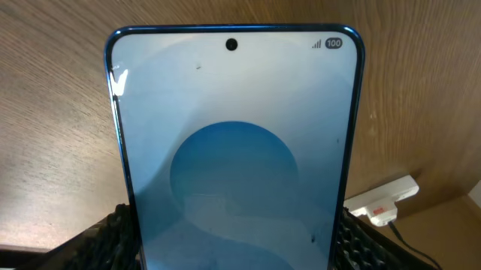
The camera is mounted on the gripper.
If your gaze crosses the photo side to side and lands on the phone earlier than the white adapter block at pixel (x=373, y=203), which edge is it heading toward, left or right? Right.
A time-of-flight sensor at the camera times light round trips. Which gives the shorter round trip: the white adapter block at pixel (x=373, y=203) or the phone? The phone.
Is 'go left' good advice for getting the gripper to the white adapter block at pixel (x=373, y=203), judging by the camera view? No.
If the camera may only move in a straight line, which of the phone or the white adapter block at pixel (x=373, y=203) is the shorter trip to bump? The phone.
